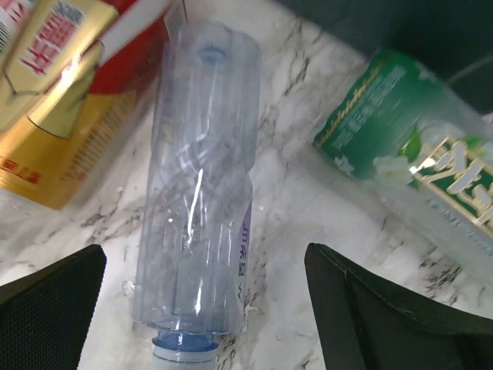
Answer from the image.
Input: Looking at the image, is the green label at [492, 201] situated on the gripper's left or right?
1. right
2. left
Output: 1
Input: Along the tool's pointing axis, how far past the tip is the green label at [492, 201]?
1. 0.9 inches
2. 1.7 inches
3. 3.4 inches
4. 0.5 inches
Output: 1
